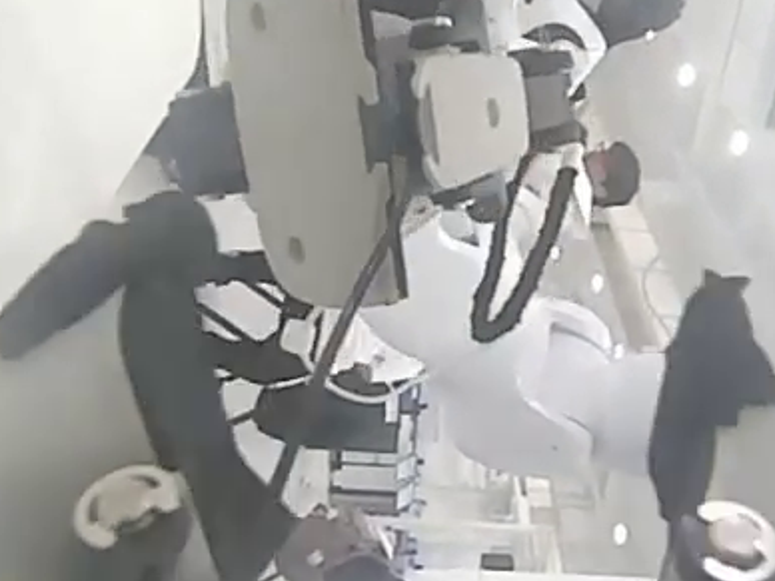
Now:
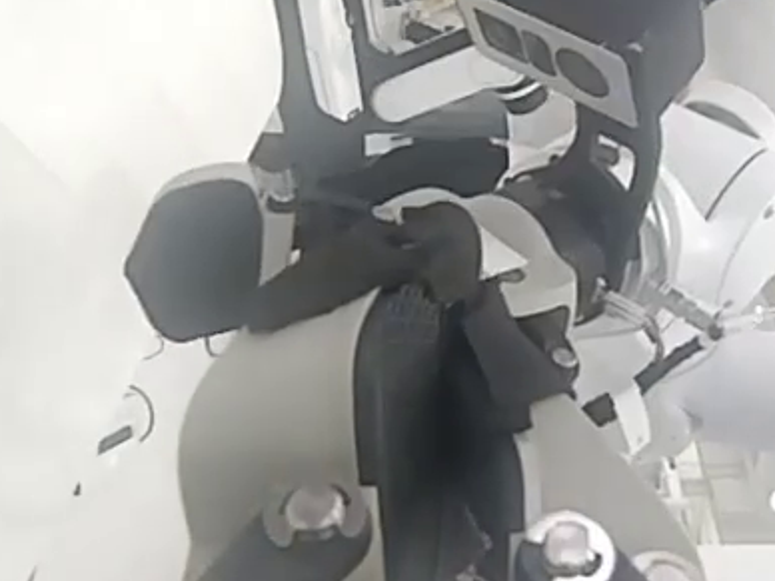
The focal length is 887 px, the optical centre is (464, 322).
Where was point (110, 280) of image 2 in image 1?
[5, 241]
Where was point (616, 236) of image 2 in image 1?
moved
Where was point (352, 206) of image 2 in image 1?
moved
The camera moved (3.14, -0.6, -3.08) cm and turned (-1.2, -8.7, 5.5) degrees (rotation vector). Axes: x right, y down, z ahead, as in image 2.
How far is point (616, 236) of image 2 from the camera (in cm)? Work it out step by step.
Match in image 1: it moved, so can't triangulate
Estimated depth ≈ 29.4 cm
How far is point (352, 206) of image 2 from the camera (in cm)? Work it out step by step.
Match in image 1: it moved, so can't triangulate
Estimated depth ≈ 27.7 cm
